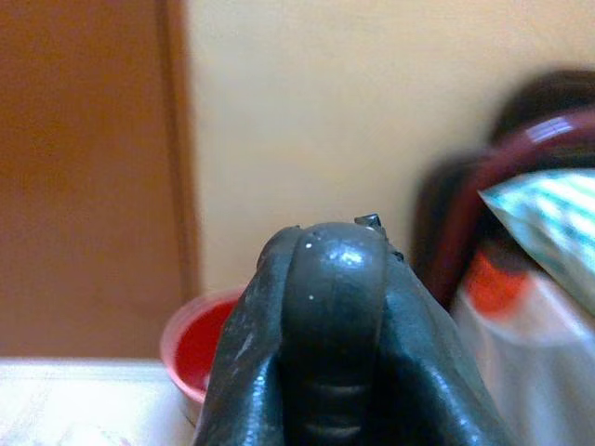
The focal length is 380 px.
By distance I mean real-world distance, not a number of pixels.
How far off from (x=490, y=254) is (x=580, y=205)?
0.14 metres

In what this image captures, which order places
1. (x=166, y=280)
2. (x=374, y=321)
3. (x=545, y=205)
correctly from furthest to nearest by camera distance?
(x=166, y=280) > (x=545, y=205) > (x=374, y=321)

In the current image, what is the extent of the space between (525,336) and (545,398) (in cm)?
7.3

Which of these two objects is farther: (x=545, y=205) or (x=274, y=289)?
(x=545, y=205)

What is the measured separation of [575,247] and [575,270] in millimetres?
28

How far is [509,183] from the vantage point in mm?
574

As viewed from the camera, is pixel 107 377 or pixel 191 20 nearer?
pixel 191 20

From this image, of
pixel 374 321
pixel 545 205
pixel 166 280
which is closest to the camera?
pixel 374 321

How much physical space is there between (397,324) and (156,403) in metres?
0.97

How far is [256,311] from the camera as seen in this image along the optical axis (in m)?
0.07

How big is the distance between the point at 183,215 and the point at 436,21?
56.2cm

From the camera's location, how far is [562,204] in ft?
1.61

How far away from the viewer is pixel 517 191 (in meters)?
0.55

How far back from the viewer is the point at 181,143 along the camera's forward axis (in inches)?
26.49

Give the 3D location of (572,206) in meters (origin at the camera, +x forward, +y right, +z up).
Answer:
(0.481, 0.351, 0.014)

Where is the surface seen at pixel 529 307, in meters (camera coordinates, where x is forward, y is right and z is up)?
(0.501, 0.308, -0.120)

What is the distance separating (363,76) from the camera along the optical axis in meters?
0.62

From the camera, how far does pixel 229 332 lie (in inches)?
2.69

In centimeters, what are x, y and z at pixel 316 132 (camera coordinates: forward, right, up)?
(66.0, 3.1, 14.9)

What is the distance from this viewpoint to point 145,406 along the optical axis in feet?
2.84

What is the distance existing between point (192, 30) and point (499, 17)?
479 millimetres

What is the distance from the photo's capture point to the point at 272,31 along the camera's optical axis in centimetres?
58.3

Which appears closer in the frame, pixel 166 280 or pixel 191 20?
pixel 191 20
